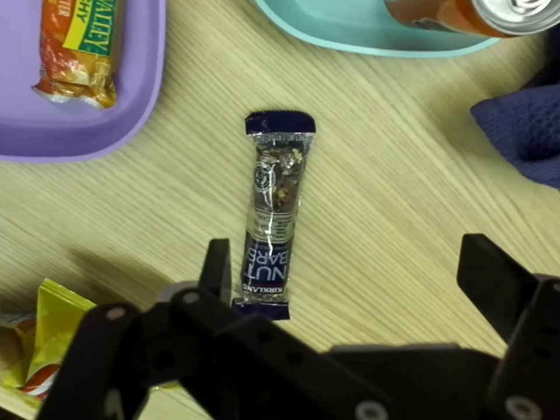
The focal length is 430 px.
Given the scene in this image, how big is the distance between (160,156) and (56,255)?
0.11m

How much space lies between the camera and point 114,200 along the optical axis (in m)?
0.30

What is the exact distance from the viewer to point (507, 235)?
1.105 feet

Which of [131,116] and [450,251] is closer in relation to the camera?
[131,116]

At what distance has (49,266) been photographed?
0.31 m

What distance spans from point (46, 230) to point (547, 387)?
31.2 centimetres

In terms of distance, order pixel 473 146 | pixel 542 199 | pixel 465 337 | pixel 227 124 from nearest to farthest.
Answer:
1. pixel 227 124
2. pixel 473 146
3. pixel 542 199
4. pixel 465 337

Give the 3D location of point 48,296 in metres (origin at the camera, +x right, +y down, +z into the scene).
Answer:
(-0.156, 0.058, 0.281)

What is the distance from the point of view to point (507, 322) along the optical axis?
129 mm

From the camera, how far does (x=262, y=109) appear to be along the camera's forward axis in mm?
282

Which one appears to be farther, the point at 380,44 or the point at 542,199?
the point at 542,199

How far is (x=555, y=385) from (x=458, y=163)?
0.840 feet

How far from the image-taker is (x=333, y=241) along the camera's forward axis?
1.068ft

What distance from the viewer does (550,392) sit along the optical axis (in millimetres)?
73

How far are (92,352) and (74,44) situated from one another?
0.20 m

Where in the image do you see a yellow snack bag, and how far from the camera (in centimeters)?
(14, 345), 27.8 centimeters

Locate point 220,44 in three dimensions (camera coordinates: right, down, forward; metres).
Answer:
(-0.038, -0.104, 0.264)

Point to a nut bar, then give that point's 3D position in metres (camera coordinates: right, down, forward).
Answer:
(273, 204), at (-0.005, -0.004, 0.286)

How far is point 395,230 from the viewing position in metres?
0.33
